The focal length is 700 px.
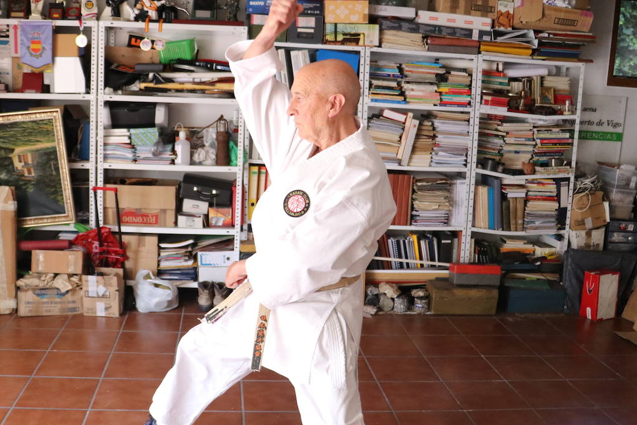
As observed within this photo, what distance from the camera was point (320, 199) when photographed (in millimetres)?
2128

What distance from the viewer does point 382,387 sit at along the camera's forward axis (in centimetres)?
358

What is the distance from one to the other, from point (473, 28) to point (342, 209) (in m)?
3.22

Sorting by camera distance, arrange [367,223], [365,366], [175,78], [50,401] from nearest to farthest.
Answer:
[367,223] → [50,401] → [365,366] → [175,78]

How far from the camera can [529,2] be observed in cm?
485

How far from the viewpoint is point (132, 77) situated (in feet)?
15.3

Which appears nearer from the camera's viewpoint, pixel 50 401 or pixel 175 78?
pixel 50 401

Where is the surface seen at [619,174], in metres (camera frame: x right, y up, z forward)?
(2.18, 0.27, 5.18)

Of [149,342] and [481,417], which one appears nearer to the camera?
[481,417]

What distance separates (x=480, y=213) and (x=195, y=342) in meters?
3.08

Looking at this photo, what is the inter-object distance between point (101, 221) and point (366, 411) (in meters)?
2.34

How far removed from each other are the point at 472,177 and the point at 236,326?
9.87 ft

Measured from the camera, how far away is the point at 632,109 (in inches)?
218

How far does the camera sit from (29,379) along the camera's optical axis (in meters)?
3.38

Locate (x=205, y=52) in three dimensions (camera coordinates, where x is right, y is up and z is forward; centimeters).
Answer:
(-80, 114, 494)

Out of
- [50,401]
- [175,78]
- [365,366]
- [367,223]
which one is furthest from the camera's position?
[175,78]

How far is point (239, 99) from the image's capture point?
2498mm

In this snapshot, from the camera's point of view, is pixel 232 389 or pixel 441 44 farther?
pixel 441 44

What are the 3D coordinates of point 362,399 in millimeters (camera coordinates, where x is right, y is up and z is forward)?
(215, -912, 3410)

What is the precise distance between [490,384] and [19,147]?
3252 millimetres

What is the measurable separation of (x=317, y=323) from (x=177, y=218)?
273cm

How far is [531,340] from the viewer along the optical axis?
449cm

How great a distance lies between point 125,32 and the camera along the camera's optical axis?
15.9 feet
